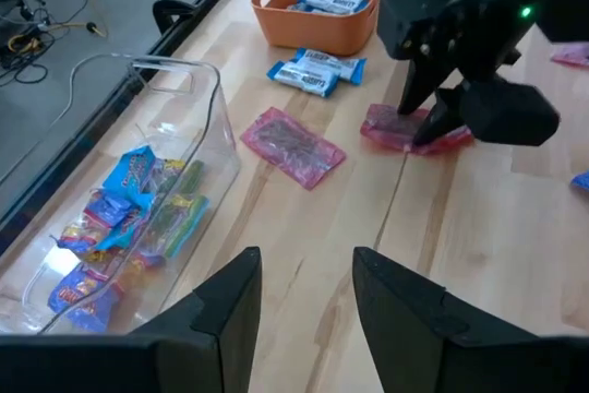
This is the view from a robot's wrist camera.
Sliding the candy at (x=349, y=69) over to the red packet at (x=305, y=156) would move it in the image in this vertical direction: down.
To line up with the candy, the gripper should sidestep right.
